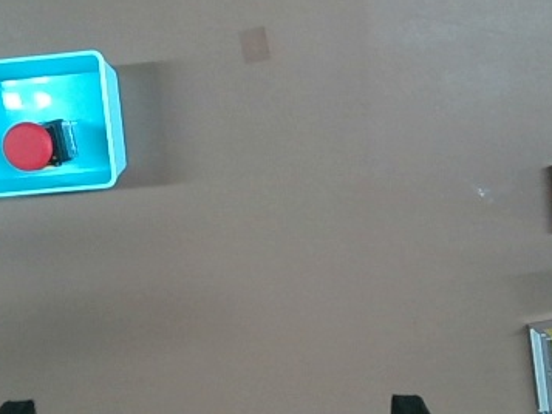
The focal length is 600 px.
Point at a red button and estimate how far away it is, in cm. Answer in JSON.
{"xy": [28, 147], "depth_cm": 46.5}
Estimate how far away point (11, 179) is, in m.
0.541
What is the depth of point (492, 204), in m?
0.549
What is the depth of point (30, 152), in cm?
46.5
